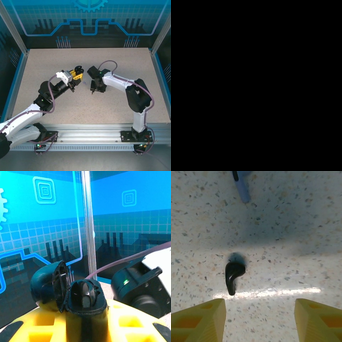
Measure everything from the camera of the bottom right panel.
Input: Which way to the small black stemmed earbud near (x=233, y=276) from the tool tip, left or right? Tell me briefly.
Output: left
Input: How far must I push the gripper forward so the fingertips line up with the small black stemmed earbud near (x=233, y=276)? Tell me briefly.
Output: Still 0.033 m.
